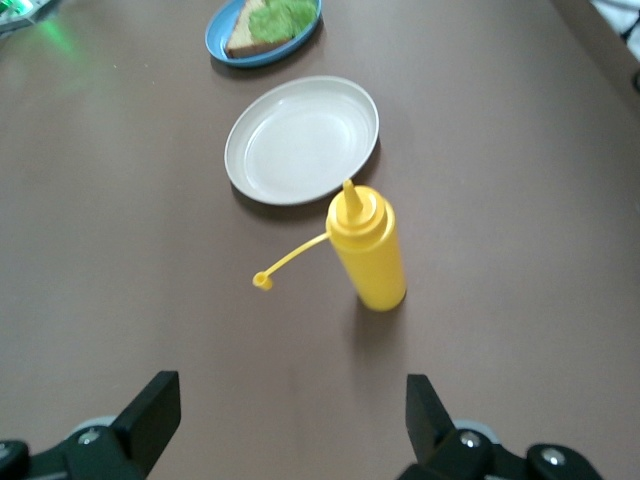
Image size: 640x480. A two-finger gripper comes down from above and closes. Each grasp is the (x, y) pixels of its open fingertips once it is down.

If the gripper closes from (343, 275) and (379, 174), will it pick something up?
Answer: Yes

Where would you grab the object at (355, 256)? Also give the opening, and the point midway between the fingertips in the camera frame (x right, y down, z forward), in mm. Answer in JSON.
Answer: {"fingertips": [[309, 212], [410, 239]], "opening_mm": 75, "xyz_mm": [23, -11, 261]}

